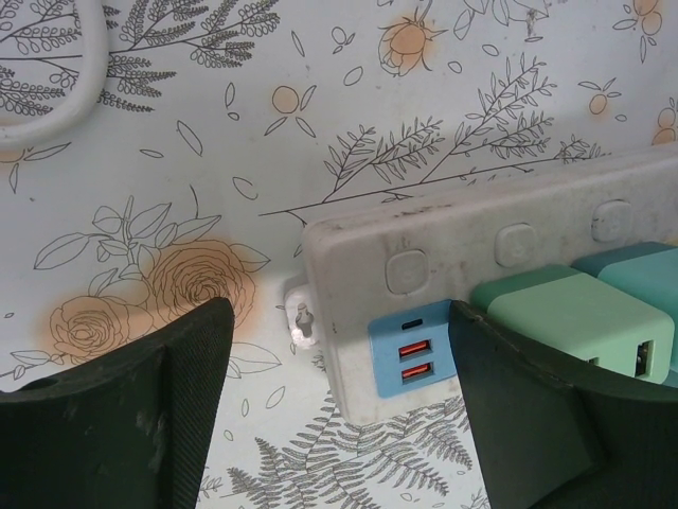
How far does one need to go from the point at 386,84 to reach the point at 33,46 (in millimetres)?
112

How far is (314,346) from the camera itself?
17.7cm

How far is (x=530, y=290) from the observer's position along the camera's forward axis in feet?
0.440

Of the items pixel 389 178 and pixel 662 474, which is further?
pixel 389 178

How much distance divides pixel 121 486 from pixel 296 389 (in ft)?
0.356

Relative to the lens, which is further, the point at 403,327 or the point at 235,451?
the point at 235,451

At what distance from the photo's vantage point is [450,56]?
0.504 feet

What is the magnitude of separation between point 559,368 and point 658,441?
0.032 m

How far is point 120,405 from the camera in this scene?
74mm

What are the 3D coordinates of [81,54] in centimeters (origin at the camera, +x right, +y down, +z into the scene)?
(-7.8, -6.2, 12.6)

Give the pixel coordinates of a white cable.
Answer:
[95, 53]

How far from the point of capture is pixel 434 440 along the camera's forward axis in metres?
0.211

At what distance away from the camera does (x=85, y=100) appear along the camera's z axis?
12.6cm

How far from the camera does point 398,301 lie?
0.144m

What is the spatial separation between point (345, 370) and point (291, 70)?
10.7cm

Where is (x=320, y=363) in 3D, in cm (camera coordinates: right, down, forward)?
(-0.6, 4.7, 18.0)

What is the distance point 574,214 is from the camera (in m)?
0.149

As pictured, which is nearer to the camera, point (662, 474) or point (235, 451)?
point (662, 474)
